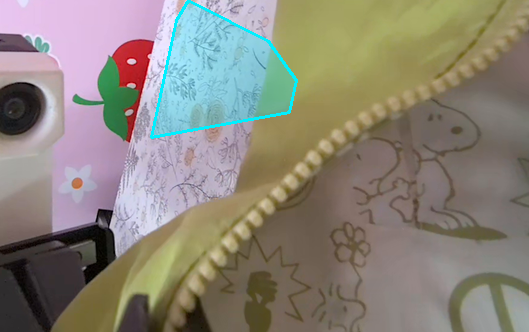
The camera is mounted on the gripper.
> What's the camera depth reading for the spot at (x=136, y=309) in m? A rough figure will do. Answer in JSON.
{"result_m": 0.09}
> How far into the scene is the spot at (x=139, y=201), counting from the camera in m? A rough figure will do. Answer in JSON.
{"result_m": 0.54}
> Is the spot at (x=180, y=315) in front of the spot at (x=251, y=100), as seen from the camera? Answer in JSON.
{"result": true}
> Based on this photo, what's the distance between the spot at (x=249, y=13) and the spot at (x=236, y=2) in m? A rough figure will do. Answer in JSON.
{"result_m": 0.03}
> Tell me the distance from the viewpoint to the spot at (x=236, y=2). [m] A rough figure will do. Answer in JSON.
{"result_m": 0.39}
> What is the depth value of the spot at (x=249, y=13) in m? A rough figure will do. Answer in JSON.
{"result_m": 0.36}
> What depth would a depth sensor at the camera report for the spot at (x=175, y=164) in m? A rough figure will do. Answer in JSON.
{"result_m": 0.45}
